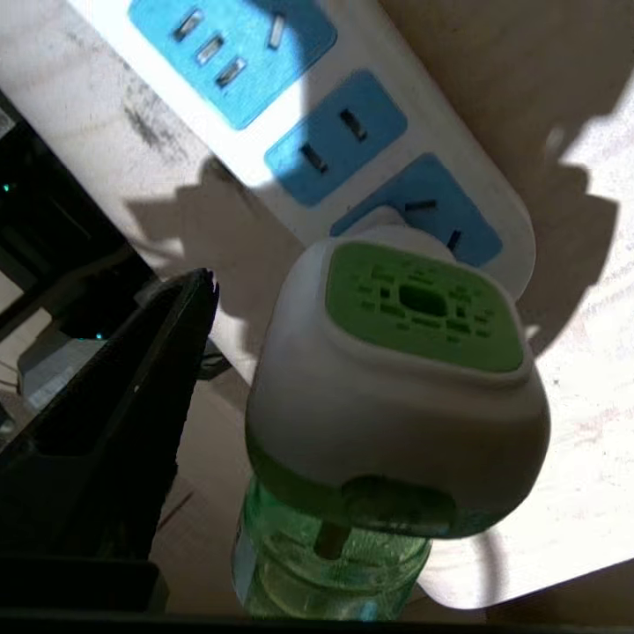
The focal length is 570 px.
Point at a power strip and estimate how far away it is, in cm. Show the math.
Pixel: (296, 84)
Endpoints: (251, 189), (404, 43)
Span in pixels = sqrt((404 - 251)^2 + (189 - 43)^2) = 211 px
True span: about 5.4 cm
Depth = focal length * true span / span in pixels = 570 * 5.4 / 211 = 14.6 cm
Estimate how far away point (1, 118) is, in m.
0.684
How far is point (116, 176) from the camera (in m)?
0.170
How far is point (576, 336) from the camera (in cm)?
19.7
